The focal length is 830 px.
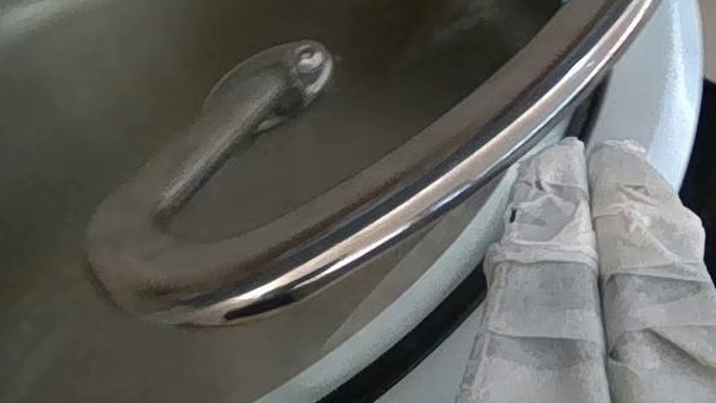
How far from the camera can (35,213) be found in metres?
0.351

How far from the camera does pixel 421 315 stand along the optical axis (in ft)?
0.536

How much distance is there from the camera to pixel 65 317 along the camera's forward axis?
0.322m

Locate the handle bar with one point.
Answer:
(414, 175)

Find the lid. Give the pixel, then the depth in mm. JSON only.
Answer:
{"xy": [18, 68], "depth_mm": 375}

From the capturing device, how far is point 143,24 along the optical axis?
381 mm

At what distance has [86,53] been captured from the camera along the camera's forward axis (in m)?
0.379

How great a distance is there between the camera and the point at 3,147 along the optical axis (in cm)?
36.2
